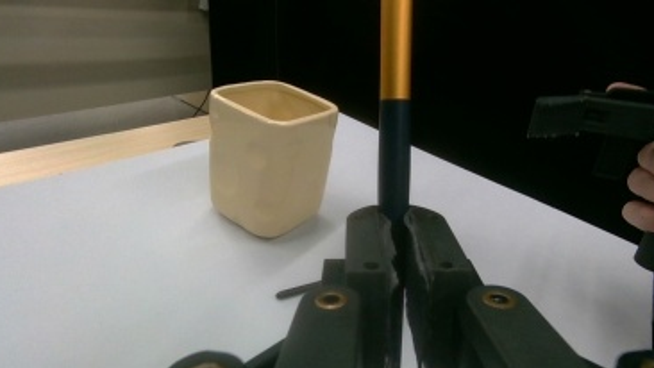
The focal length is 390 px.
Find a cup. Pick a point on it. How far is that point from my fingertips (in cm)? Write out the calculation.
Where the fingertips would meet: at (391, 237), depth: about 11.2 cm
Cup: at (276, 179), depth: about 29.7 cm
Ahead = object depth - fingertip depth = 29.7 - 11.2 = 18.5 cm
Right of the fingertips: about -7.1 cm
Down from the fingertips: about -3.3 cm
Distance = sqrt(ahead^2 + right^2 + down^2) = sqrt(18.5^2 + (-7.1)^2 + (-3.3)^2) = 20.1 cm
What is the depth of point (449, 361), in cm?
6.9
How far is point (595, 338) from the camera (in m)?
0.317
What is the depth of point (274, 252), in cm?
32.4
